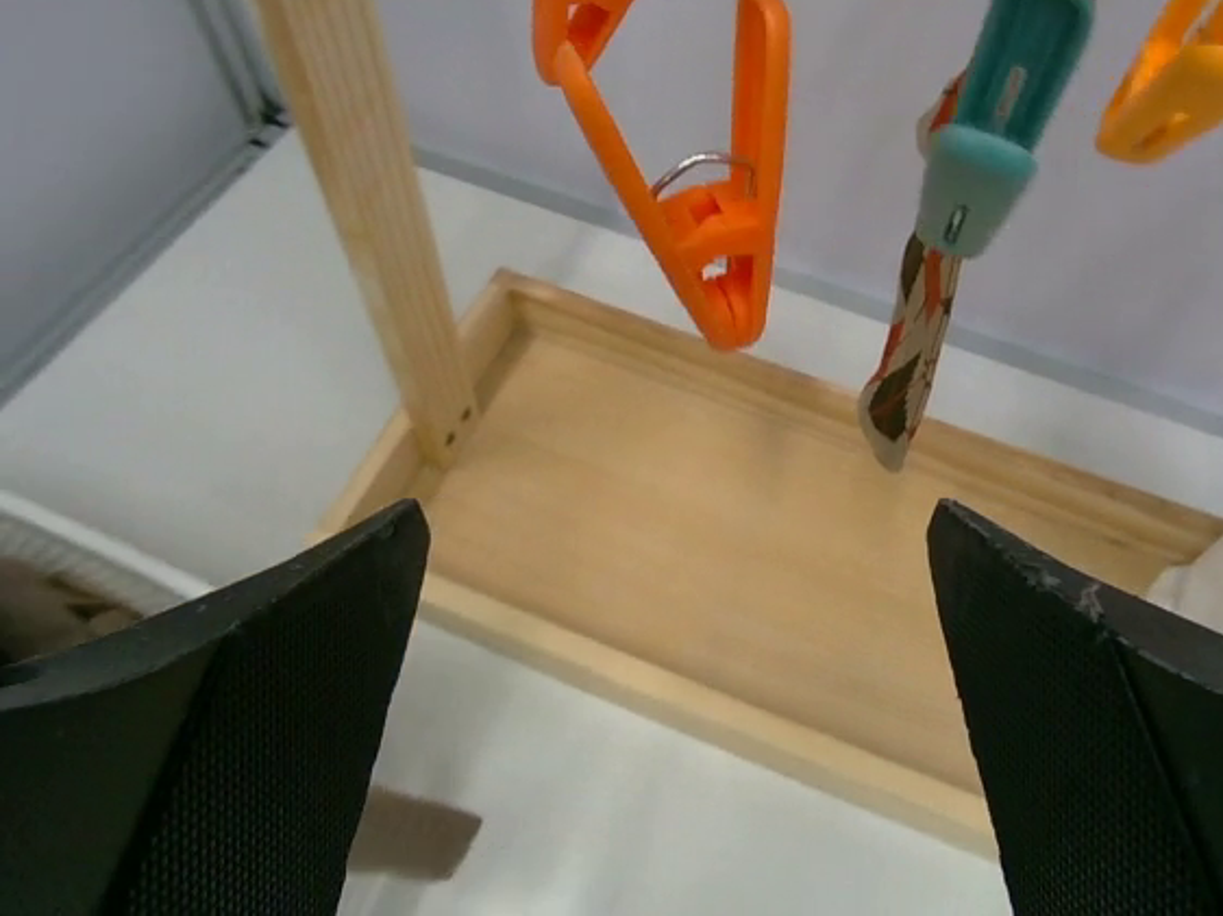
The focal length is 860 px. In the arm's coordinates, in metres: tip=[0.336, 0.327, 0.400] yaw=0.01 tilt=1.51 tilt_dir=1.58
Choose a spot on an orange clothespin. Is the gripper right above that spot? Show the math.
Orange clothespin: at (1191, 79)
Spot straight below the gripper: (637, 862)
Offset right in the image ≈ 0.080 m
Offset up in the image ≈ 0.051 m
Image right, in the arm's axes = (cos(yaw), sin(yaw)) = (cos(0.01), sin(0.01)) = (1.000, 0.010)
Image up, in the arm's axes = (-sin(yaw), cos(yaw)) = (-0.010, 1.000)
Move = offset right * image right + offset up * image up = 0.080 * (1.000, 0.010) + 0.051 * (-0.010, 1.000) = (0.079, 0.052) m
Target = tip + move = (0.336, 0.327) + (0.079, 0.052) = (0.415, 0.379) m
Distance to move = sqrt(0.079^2 + 0.052^2) = 0.095 m
Lined up (within 0.02 m)? 0.095 >= 0.02, so no
